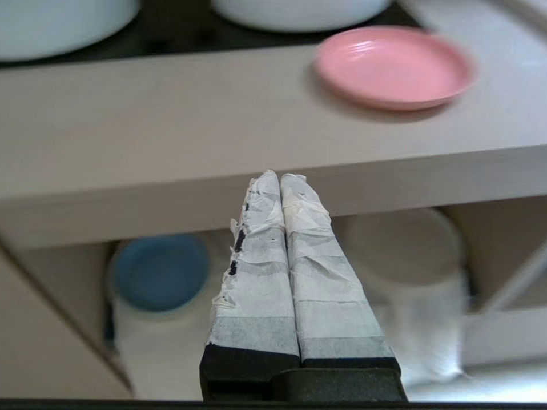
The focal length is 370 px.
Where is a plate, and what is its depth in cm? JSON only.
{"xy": [391, 67], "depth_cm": 51.2}
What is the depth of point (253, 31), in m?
0.596
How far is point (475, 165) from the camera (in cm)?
41.6
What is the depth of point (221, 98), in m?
0.475
